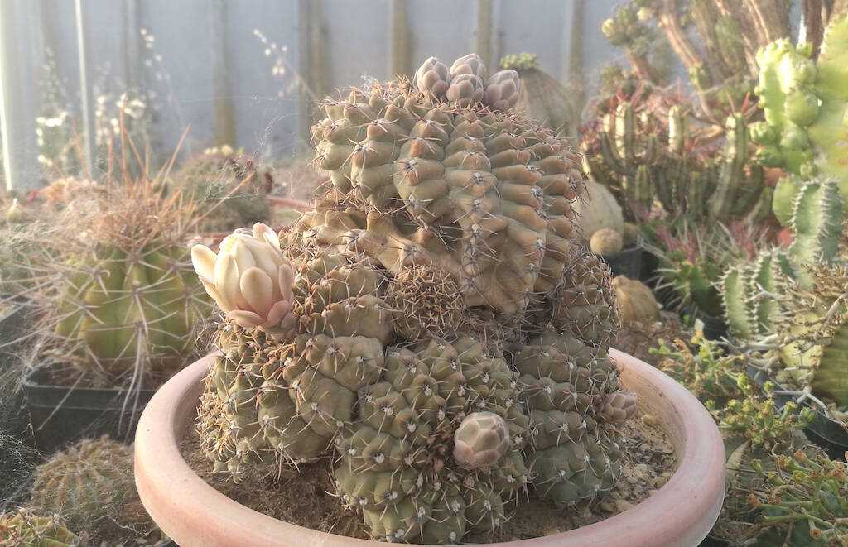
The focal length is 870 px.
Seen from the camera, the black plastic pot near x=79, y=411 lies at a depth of 62.6 centimetres.
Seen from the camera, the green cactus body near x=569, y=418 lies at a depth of 44.0 centimetres.
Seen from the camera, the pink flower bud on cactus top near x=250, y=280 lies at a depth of 39.2 centimetres.
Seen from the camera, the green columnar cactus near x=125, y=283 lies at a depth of 63.0 centimetres.
